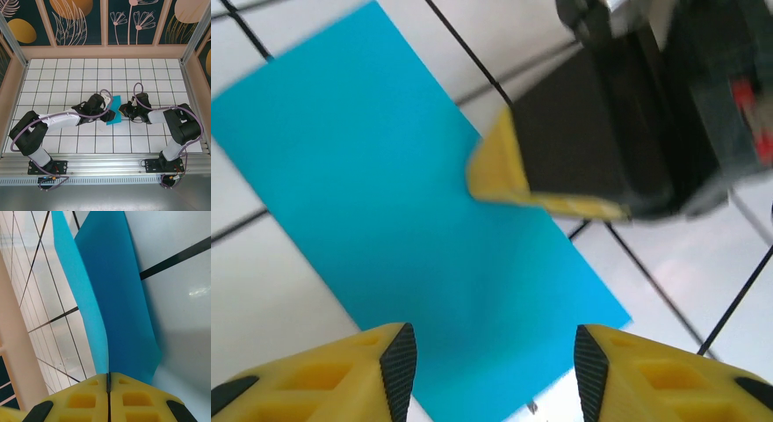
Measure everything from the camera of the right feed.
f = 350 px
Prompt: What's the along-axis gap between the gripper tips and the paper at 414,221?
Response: 7.2 cm

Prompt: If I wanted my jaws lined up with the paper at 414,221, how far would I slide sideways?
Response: 3.7 cm to the left

